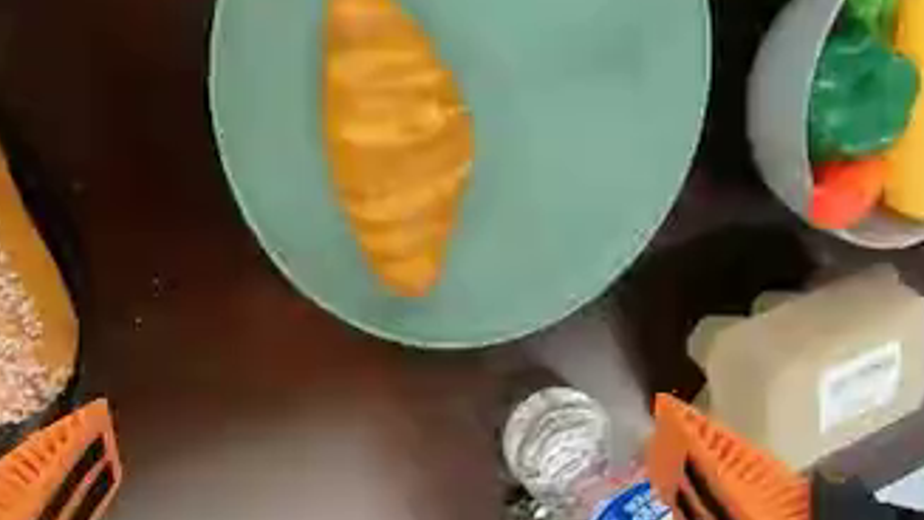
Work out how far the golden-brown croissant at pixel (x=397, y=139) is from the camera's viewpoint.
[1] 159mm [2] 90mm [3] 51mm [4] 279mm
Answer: 4
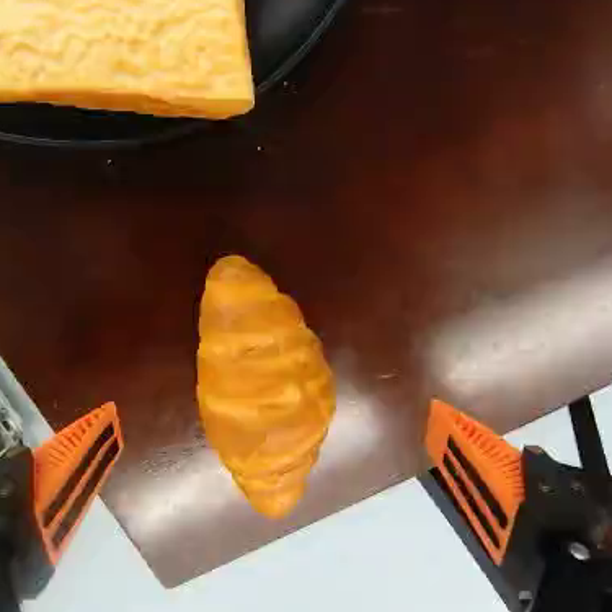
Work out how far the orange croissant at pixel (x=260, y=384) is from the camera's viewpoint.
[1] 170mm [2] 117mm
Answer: 1
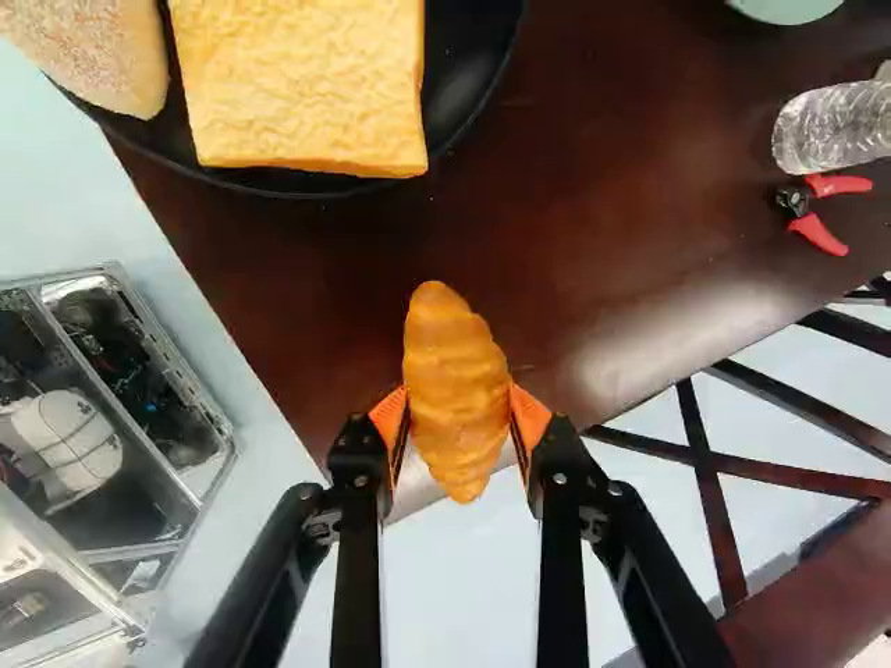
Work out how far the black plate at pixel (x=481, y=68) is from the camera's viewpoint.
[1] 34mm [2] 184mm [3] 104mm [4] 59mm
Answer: 2
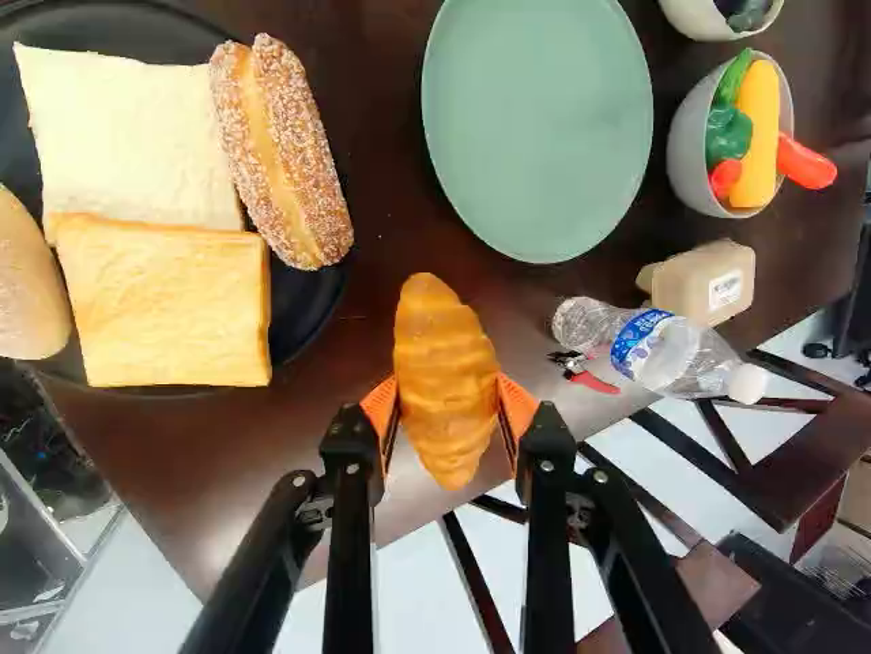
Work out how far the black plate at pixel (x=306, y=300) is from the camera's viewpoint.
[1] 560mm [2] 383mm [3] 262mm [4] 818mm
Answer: 3
